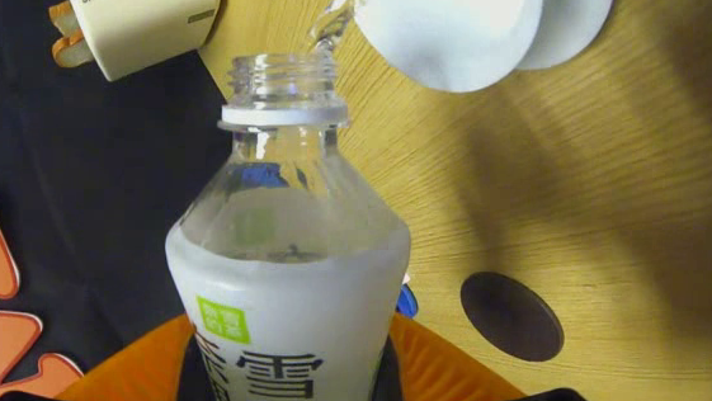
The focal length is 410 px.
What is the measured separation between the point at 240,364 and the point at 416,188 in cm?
16.3

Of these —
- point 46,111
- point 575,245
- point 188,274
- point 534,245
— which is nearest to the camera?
point 188,274

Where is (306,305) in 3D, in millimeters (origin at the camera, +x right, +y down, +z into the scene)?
(-9, 23, 77)

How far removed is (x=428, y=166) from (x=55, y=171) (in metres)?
0.530

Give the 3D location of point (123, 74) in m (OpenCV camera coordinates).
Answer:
(-0.298, -0.181, 0.437)

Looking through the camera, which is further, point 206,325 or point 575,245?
point 575,245

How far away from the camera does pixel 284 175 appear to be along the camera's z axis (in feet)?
0.282

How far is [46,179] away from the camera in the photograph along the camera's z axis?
457 mm

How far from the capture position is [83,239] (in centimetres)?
47.1

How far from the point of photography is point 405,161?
0.224 m

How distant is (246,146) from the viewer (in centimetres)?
8.5

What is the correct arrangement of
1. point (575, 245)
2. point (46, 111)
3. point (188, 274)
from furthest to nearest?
point (46, 111) > point (575, 245) > point (188, 274)

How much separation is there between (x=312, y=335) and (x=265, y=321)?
1.1 centimetres

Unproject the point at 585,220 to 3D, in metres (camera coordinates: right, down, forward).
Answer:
(0.089, 0.012, 0.139)

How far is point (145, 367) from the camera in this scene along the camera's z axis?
92mm

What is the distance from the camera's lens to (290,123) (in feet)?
0.268

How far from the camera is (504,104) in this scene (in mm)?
147

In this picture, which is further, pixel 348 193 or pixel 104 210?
pixel 104 210

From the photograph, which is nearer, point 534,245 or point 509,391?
point 509,391

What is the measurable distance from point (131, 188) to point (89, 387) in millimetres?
510

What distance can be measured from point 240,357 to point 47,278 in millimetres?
537

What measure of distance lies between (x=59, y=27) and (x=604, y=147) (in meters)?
0.544

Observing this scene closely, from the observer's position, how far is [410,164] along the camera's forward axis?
222 millimetres
